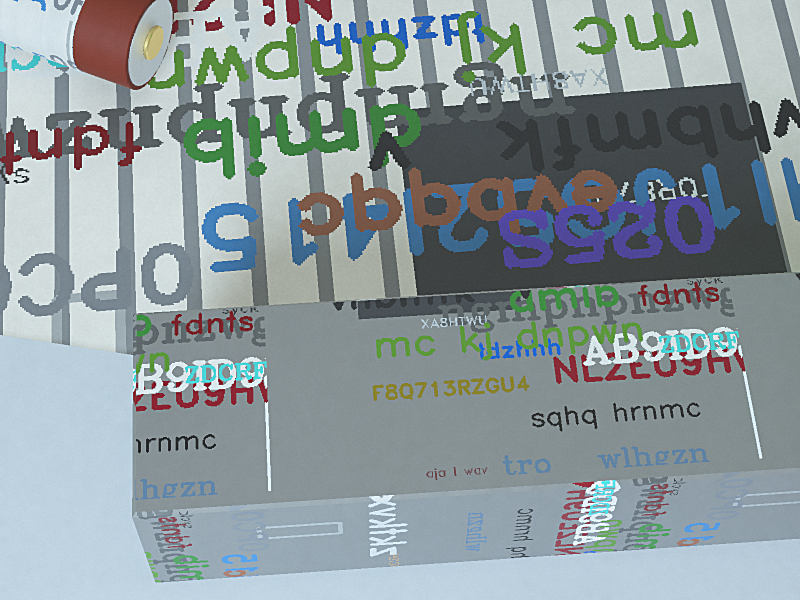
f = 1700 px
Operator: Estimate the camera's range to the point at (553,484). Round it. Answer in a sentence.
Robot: The depth is 34 centimetres.
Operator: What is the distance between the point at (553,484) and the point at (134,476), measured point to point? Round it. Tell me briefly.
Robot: 9 centimetres or so.
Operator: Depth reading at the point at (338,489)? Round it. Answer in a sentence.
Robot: I'd estimate 34 centimetres.
